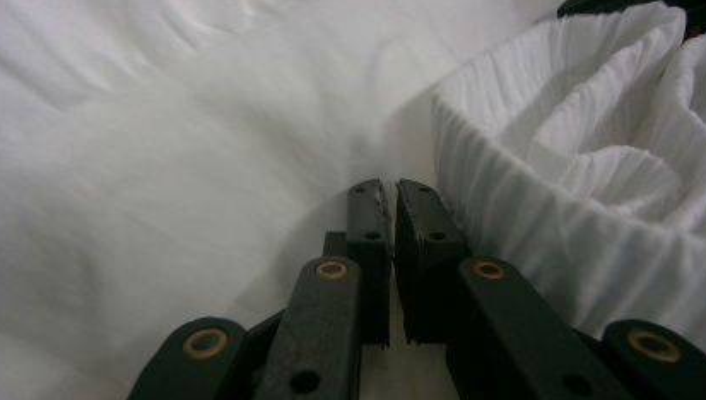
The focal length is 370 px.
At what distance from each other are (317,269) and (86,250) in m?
0.084

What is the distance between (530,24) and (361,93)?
0.136 meters

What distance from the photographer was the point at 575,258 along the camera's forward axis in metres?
0.081

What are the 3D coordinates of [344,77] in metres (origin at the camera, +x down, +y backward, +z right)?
(-0.056, -0.171, -0.004)

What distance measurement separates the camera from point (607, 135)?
0.182 m

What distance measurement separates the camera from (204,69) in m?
0.155

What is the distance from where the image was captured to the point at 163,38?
0.157 meters

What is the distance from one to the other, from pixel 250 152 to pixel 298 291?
90 millimetres

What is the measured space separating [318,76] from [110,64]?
0.083 meters

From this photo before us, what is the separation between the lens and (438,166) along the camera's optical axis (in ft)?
0.448

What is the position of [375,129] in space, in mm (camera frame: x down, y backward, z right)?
(-31, -162, 10)

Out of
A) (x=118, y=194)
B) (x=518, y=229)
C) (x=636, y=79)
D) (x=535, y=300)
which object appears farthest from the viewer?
(x=636, y=79)

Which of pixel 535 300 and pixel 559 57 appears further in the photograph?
pixel 559 57

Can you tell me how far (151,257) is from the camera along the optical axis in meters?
0.118

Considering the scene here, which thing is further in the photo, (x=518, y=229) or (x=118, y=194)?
(x=118, y=194)

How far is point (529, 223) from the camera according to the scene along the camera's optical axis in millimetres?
88

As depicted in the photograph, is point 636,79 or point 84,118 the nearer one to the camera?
point 84,118

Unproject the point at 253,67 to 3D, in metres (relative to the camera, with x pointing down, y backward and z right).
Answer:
(-0.058, -0.161, -0.043)

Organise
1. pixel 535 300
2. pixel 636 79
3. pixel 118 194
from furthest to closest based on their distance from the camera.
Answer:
pixel 636 79, pixel 118 194, pixel 535 300

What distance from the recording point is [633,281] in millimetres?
78

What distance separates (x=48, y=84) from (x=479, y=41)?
202 mm

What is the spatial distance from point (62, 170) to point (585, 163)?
0.619ft

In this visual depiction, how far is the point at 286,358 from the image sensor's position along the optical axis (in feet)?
0.171
